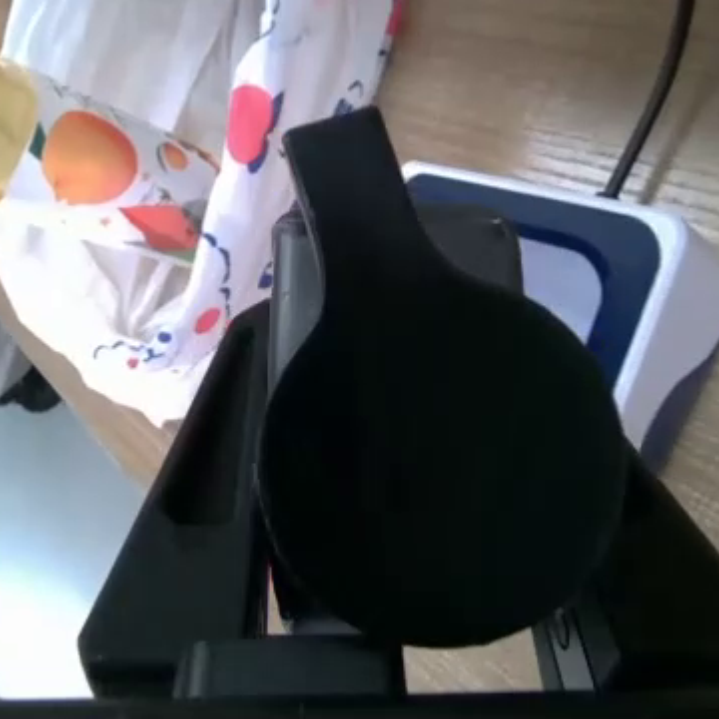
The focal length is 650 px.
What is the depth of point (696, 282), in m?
0.171
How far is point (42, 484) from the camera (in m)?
2.001
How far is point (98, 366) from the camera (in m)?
0.295
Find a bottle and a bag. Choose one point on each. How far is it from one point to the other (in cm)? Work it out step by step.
Bottle: pixel (34, 152), depth ≈ 27.6 cm
Bag: pixel (128, 310), depth ≈ 39.4 cm
Gap in the image plane ≈ 5.9 cm
Depth gap = 39.4 − 27.6 = 11.8 cm
Distance = √(gap in the image plane² + depth gap²) = √(5.9² + 11.8²) = 13.2 cm
